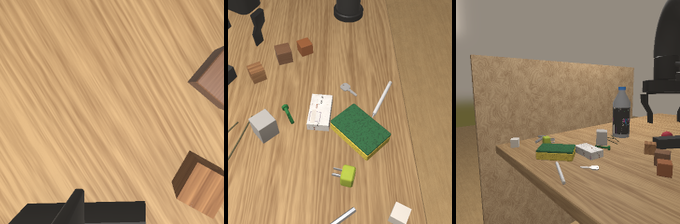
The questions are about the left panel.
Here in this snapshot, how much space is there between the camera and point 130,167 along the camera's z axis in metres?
0.224

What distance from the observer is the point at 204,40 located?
0.202 metres

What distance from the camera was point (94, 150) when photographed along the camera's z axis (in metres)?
0.227

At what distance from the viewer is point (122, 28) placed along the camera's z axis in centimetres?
21.0
